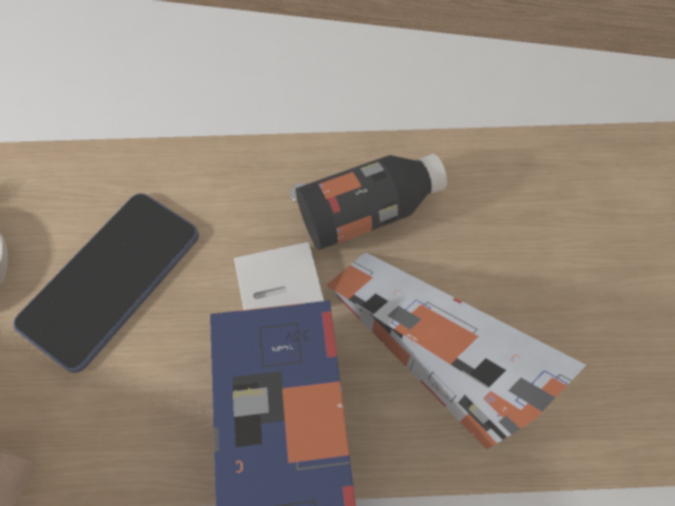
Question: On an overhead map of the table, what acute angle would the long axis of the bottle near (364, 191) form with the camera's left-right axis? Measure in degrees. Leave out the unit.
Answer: 23

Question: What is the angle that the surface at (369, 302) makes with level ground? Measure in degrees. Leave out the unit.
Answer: 34

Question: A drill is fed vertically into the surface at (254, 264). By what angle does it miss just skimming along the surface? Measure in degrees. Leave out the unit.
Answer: 90

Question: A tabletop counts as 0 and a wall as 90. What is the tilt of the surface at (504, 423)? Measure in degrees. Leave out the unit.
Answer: 90

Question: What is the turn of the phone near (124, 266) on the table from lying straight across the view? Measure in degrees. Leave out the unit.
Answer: 56

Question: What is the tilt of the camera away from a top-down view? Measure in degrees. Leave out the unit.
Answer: 26

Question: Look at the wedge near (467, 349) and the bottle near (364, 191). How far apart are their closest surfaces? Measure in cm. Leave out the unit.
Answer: 1.6

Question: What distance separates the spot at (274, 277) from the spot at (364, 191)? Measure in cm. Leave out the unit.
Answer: 9.6

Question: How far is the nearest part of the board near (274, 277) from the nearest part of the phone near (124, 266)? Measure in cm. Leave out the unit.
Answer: 3.9

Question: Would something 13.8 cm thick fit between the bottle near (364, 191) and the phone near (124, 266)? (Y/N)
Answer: N

